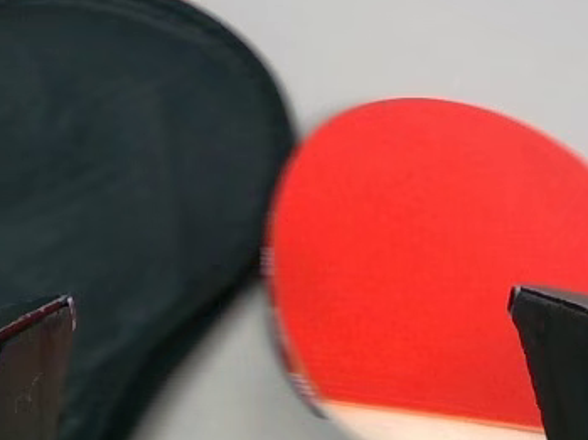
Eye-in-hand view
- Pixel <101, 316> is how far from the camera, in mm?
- Around 206 millimeters.
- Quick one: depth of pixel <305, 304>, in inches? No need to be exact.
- Around 8 inches.
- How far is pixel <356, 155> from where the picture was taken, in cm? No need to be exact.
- Around 25 centimeters.
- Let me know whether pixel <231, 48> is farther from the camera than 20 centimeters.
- Yes.
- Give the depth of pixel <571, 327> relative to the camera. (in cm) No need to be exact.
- Around 9 centimeters.
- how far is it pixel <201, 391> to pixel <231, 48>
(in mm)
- Around 153 millimeters.
